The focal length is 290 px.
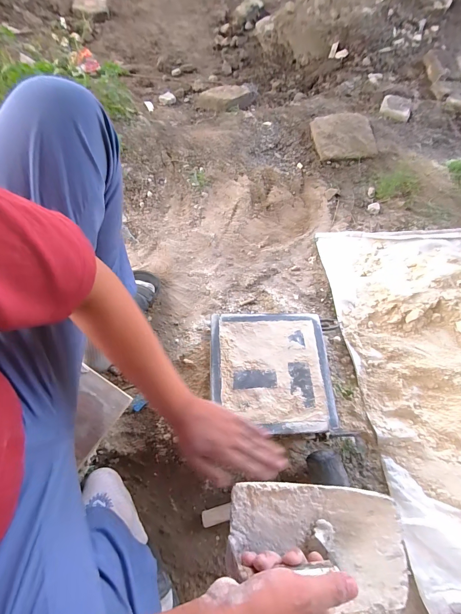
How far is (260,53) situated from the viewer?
6.015 ft

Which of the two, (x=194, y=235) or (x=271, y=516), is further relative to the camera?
(x=194, y=235)

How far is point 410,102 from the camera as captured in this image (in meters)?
1.154

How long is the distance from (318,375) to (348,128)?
93.1 cm

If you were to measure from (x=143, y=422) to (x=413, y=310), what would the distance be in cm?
71.4

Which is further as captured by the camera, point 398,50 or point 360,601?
point 398,50

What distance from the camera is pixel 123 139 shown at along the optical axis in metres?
0.998

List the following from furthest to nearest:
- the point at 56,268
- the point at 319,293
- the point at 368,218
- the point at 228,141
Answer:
1. the point at 228,141
2. the point at 368,218
3. the point at 319,293
4. the point at 56,268

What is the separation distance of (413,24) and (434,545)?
84.85 inches

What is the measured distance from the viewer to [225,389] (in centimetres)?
56.8

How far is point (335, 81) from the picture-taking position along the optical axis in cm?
143.0

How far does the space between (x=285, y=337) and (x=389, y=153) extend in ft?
2.728

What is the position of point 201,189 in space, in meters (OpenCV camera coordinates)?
(-0.096, -0.389, 0.967)

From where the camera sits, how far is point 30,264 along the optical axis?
0.760ft

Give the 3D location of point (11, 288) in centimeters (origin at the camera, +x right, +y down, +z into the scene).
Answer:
(-16.6, -1.4, 22.1)

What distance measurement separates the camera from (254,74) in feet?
5.622

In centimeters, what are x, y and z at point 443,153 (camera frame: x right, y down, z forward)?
(77.8, -56.4, 107.2)

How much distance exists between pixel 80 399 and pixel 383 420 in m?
0.639

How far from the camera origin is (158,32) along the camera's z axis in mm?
1822

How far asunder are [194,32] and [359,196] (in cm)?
183.7

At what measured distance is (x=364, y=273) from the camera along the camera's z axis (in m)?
0.828

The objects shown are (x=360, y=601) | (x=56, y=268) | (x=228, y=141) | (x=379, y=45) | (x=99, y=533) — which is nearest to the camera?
(x=56, y=268)

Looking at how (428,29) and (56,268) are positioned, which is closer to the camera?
(56,268)
